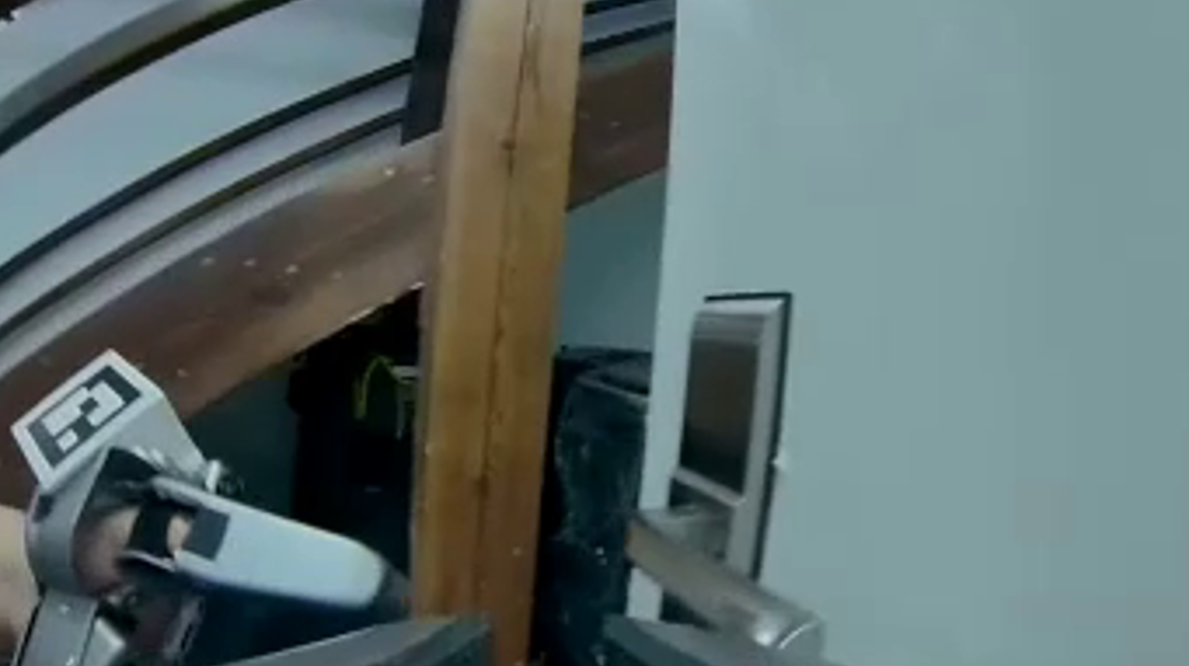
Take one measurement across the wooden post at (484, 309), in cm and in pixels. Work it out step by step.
Physical span ≈ 15.8 cm
Edges: (427, 304), (552, 315)
Span in pixels = √((552 - 427)² + (315 - 304)²) = 125 px
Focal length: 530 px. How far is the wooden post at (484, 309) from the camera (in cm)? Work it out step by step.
Depth = focal length × physical span / span in pixels = 530 × 15.8 / 125 = 67.0 cm
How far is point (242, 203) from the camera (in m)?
1.838
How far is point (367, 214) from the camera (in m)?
0.722
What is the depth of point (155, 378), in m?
0.628
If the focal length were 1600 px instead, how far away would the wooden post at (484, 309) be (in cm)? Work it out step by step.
Depth = focal length × physical span / span in pixels = 1600 × 15.8 / 125 = 202.2 cm
